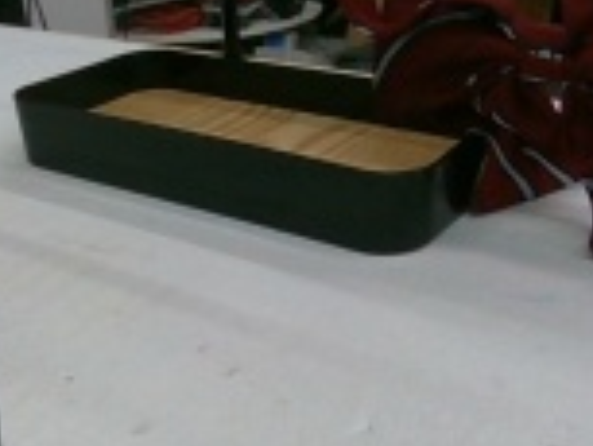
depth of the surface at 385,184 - 27.9 cm.
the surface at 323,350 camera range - 23.8 cm.
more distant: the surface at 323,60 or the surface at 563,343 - The surface at 323,60.
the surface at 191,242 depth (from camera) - 30.2 cm.
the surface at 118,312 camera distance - 25.8 cm.
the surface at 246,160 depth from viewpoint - 30.5 cm.
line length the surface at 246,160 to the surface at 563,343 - 12.7 cm.
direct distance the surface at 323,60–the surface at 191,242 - 255.2 cm.
